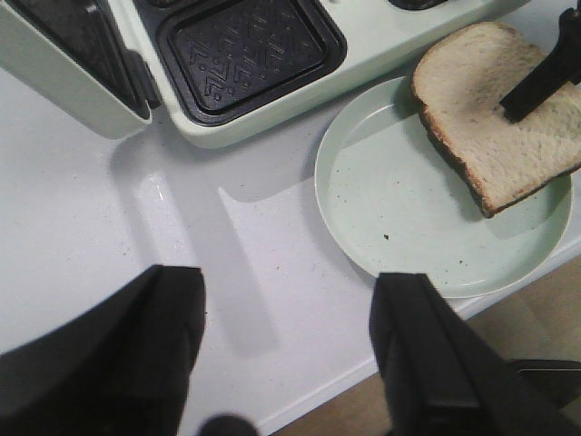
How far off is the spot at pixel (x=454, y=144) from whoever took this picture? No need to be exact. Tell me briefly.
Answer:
Its depth is about 33 centimetres.
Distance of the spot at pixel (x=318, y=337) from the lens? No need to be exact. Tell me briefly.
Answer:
About 32 centimetres.
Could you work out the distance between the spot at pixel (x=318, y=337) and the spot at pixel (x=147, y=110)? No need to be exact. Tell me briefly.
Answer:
Roughly 20 centimetres.
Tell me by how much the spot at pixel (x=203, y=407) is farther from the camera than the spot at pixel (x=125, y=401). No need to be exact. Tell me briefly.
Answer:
Depth difference is 24 centimetres.
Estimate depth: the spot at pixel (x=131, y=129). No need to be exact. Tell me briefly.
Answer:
The spot at pixel (x=131, y=129) sits about 29 centimetres away.
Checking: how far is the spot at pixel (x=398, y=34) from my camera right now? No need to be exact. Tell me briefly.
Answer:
Approximately 35 centimetres.
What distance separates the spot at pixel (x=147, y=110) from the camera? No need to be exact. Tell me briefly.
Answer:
About 31 centimetres.
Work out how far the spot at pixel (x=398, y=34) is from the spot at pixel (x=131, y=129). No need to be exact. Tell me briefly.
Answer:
Estimated: 21 centimetres.
